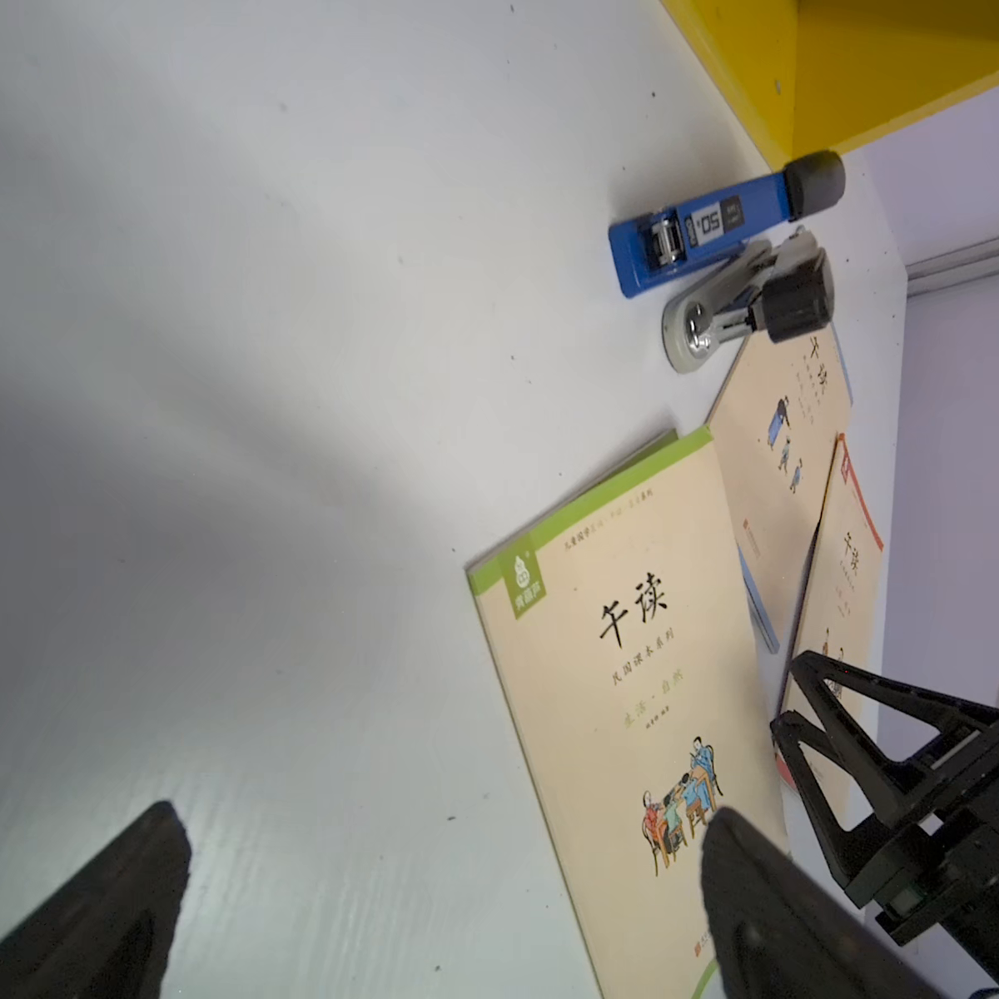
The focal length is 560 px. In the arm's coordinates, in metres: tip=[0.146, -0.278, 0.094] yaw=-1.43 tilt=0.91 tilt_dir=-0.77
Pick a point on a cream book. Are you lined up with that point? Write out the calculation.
Cream book: pixel (613, 605)
Going straight down, the gripper lands at: (236, 721)
Error right in the picture ≈ 0.170 m
Error up in the picture ≈ 0.015 m
Picture right, in the arm's axes = (cos(yaw), sin(yaw)) = (cos(-1.43), sin(-1.43)) = (0.140, -0.990)
Picture up, in the arm's axes = (-sin(yaw), cos(yaw)) = (0.990, 0.140)
Move = error right · picture right + error up · picture up = 0.170 · (0.140, -0.990) + 0.015 · (0.990, 0.140) = (0.039, -0.166) m
Target = tip + move = (0.146, -0.278) + (0.039, -0.166) = (0.185, -0.444) m
Length of the move = √(0.039² + (-0.166)²) = 0.171 m
Lined up (within 0.02 m)? 0.171 ≥ 0.02, so no
